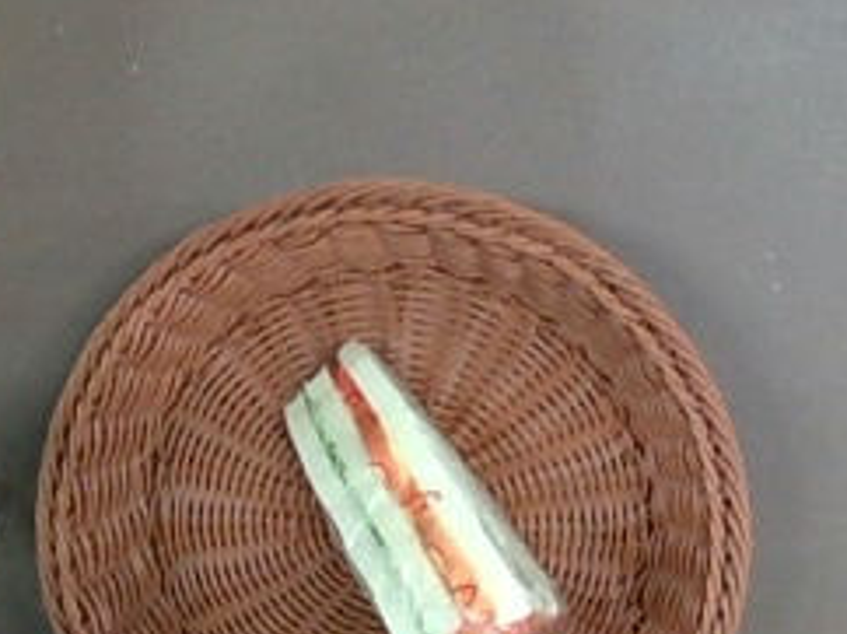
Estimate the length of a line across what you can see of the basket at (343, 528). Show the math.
Real size ≈ 28.9 cm
Edge pixels: (40, 528), (747, 528)
Apparent size = 747 - 40 = 707 px
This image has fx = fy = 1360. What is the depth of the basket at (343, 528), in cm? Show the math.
Depth = focal length × real size / apparent size = 1360 × 28.9 / 707 = 55.6 cm
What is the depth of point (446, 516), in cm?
51.1
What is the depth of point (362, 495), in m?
0.530
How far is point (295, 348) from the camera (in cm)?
58.5
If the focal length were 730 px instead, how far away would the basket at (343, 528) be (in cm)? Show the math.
Depth = focal length × real size / apparent size = 730 × 28.9 / 707 = 29.8 cm
